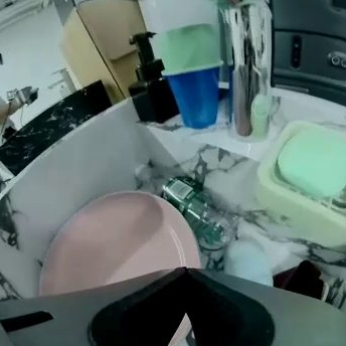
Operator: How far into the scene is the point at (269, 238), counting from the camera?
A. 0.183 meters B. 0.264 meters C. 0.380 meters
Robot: A
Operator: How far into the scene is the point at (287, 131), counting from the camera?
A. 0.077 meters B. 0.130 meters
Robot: B
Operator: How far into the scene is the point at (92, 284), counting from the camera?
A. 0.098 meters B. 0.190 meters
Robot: B
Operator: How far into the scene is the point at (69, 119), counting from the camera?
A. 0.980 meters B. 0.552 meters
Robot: B
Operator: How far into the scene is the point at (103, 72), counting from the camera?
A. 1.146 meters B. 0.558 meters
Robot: B
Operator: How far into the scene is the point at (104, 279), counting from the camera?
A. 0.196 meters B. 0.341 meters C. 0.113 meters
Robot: A
